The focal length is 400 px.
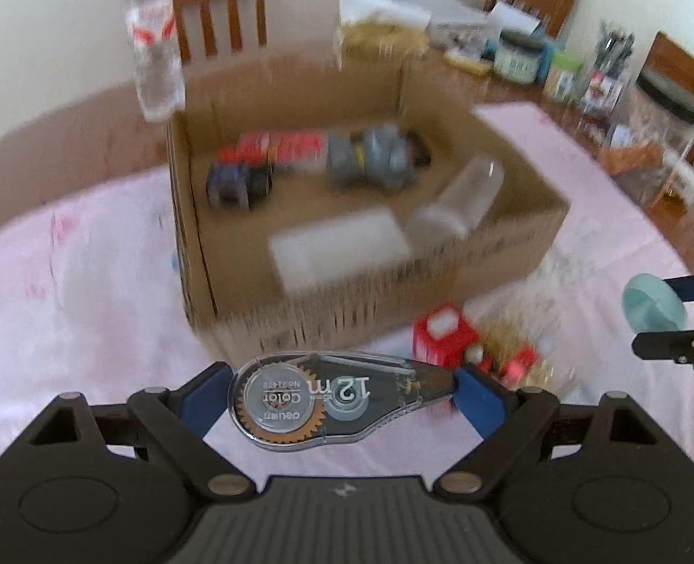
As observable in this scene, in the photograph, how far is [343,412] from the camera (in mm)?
132

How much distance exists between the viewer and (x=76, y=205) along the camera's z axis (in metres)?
0.33

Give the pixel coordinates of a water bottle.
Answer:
(153,35)

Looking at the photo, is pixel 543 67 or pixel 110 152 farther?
pixel 543 67

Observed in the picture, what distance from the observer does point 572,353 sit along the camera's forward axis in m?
0.26

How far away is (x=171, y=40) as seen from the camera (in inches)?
14.38

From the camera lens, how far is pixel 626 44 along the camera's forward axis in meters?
0.37

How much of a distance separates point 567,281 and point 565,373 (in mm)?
87

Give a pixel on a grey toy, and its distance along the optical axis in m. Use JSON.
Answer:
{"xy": [375, 160], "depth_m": 0.299}

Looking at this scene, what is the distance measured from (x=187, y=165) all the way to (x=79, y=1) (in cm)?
101.7

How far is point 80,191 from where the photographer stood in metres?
0.35

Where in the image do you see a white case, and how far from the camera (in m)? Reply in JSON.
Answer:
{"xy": [338, 247], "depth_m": 0.239}

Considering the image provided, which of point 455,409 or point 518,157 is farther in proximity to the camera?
point 518,157

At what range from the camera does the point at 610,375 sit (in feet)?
0.81

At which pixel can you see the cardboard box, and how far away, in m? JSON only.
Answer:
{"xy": [401, 284], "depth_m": 0.218}

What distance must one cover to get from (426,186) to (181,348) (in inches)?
9.38

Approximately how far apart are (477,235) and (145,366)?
0.749 ft

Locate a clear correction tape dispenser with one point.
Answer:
[333, 398]

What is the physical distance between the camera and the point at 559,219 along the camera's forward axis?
0.791 ft

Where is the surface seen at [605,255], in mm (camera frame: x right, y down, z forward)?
(245, -24, 317)

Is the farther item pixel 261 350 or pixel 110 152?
pixel 110 152

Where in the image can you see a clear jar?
(460, 202)

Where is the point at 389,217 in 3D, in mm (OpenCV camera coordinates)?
(28, -42, 257)
